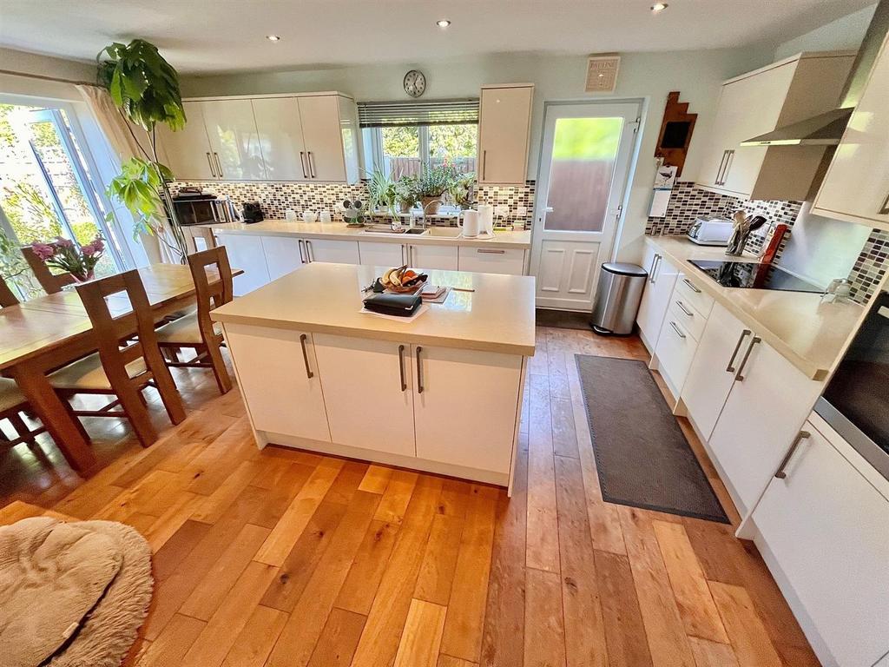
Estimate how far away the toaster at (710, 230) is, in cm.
270.3
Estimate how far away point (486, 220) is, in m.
3.104
